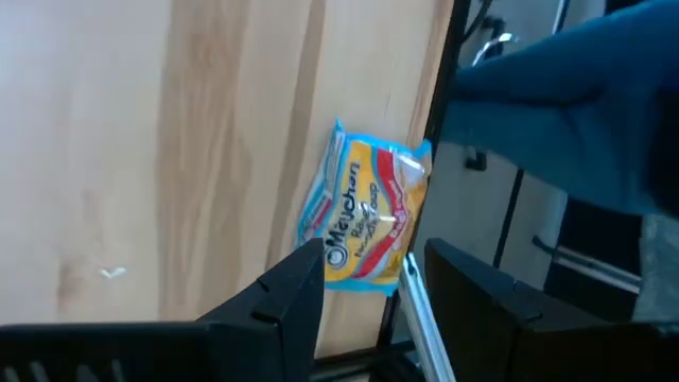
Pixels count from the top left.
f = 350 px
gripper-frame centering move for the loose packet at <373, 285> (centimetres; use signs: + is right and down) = (1.8, 13.2)
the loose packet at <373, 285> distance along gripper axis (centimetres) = 17.1
